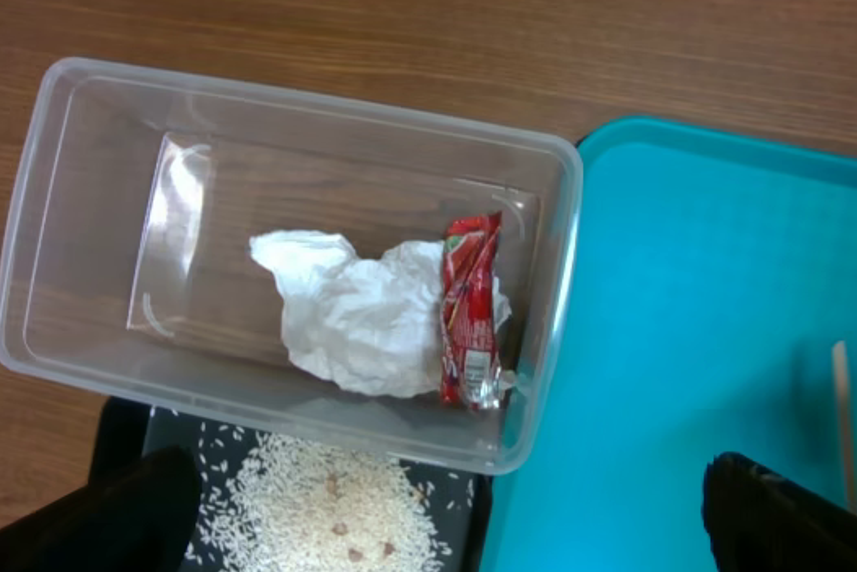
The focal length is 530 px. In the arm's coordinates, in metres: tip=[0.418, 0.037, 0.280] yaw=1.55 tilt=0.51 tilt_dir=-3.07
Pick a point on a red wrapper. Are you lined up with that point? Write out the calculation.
Red wrapper: at (470, 251)
Going straight down, the gripper lands at: (473, 356)
Gap right in the image ≈ -0.003 m
Gap up in the image ≈ 0.068 m
Image right, in the arm's axes = (cos(yaw), sin(yaw)) = (cos(1.55), sin(1.55)) = (0.021, 1.000)
Image up, in the arm's axes = (-sin(yaw), cos(yaw)) = (-1.000, 0.021)
Move = gap right × image right + gap up × image up = -0.003 × (0.021, 1.000) + 0.068 × (-1.000, 0.021) = (-0.068, -0.002) m
New position = tip + move = (0.418, 0.037) + (-0.068, -0.002) = (0.350, 0.035) m
Length of the move = √((-0.068)² + (-0.002)²) = 0.068 m
Lined up (within 0.02 m)? 0.068 ≥ 0.02, so no
